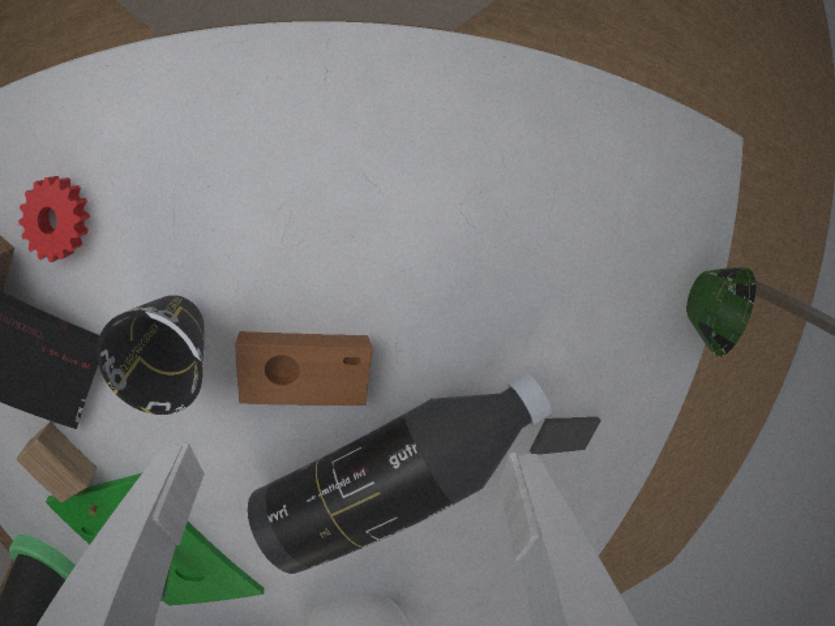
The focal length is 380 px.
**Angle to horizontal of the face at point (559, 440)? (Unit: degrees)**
0

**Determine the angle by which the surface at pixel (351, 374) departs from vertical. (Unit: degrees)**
90

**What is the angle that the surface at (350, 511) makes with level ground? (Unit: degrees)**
36

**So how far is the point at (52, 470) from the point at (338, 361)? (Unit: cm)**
22.5

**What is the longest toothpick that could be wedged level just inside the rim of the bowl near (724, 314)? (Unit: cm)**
8.1

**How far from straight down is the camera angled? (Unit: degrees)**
28

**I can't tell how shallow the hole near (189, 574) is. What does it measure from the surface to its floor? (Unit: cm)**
0.4

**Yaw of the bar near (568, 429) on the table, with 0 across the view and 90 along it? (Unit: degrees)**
15

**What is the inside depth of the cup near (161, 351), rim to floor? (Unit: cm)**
4.2

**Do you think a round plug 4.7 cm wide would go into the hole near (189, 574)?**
No

